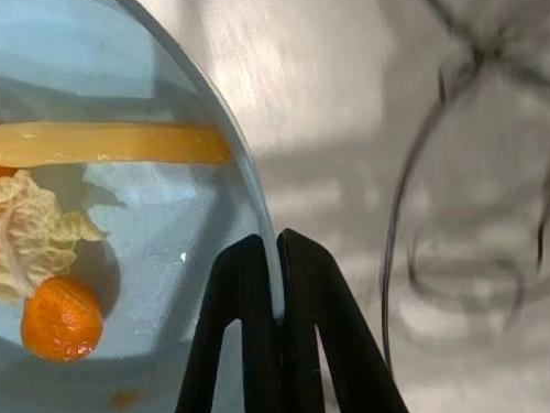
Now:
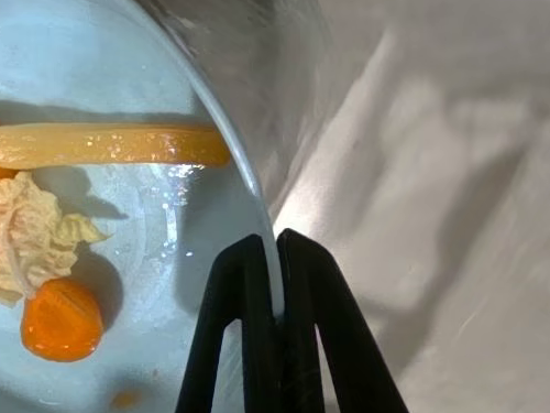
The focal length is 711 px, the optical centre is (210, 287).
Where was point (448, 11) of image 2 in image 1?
out of view
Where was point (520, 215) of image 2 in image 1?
out of view
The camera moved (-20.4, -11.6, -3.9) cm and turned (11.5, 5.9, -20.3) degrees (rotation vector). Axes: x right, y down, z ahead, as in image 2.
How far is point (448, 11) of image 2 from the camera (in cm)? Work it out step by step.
In image 1: out of view, so can't triangulate
Estimated depth ≈ 51.7 cm
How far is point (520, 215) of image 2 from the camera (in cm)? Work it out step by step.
In image 1: out of view, so can't triangulate
Estimated depth ≈ 56.9 cm
